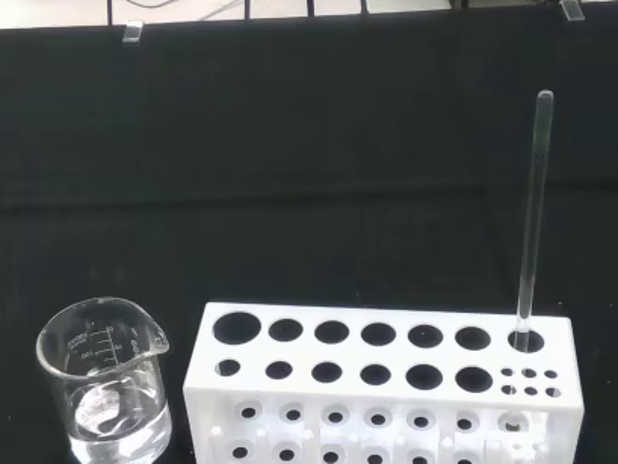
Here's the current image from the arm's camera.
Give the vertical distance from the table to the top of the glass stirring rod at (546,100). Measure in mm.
246 mm

